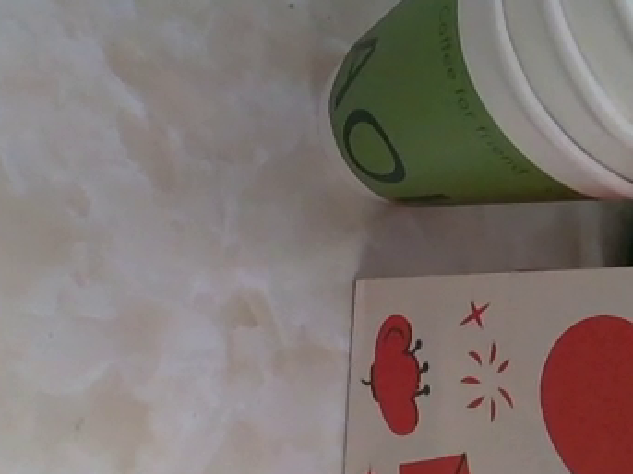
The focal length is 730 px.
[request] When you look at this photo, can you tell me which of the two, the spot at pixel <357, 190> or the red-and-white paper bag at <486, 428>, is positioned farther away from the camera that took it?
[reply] the spot at pixel <357, 190>
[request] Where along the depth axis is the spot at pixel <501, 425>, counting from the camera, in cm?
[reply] about 19.4 centimeters
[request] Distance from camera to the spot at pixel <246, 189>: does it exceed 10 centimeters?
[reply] yes
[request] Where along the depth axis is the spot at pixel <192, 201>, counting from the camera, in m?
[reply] about 0.245 meters
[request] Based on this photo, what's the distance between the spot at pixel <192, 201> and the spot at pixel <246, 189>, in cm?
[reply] about 2.0 centimeters
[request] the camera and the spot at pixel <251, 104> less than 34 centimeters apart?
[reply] yes
